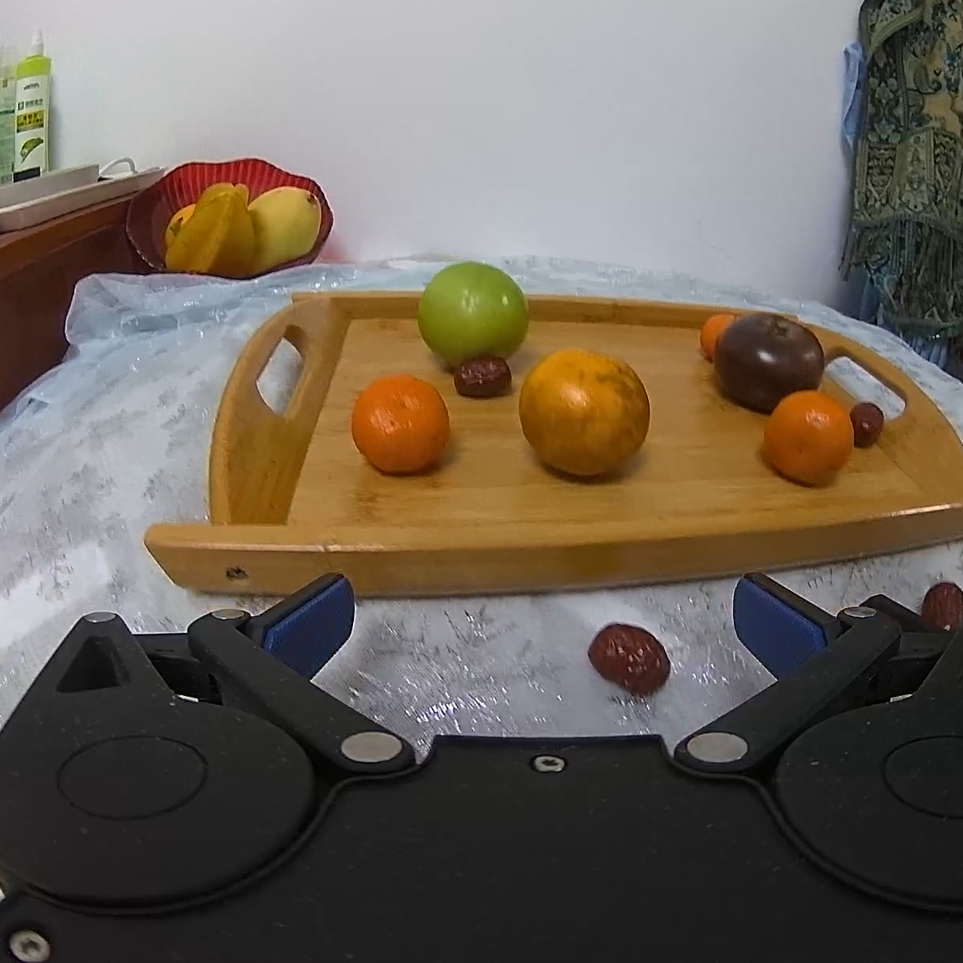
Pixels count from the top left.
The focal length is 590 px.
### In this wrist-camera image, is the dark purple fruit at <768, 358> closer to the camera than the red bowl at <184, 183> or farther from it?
Closer

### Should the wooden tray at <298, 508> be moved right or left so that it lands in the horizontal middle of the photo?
Right

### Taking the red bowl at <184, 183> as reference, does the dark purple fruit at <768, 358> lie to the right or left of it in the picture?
Right

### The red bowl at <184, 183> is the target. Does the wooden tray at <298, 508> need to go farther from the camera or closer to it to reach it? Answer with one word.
Farther

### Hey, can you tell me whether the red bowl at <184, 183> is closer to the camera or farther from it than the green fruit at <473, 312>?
Farther

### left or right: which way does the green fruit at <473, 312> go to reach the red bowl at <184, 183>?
Left

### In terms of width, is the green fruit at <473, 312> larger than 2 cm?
Yes

